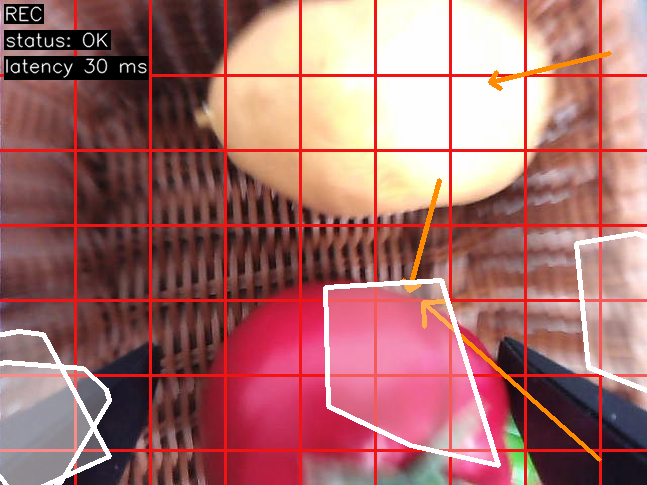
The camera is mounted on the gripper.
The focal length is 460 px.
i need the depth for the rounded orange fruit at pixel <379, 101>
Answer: 10.9 cm
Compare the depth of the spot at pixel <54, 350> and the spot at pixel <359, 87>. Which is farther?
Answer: the spot at pixel <54, 350>
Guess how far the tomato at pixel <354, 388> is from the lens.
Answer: 9.4 cm
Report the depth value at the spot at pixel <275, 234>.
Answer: 17.3 cm
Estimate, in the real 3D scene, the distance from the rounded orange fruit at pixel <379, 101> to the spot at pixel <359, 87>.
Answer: 0.6 cm
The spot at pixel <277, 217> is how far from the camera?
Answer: 17.3 cm
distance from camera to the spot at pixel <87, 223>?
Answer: 15.7 cm
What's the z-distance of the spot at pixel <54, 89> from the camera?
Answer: 14.6 cm
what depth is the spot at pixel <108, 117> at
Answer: 16.4 cm
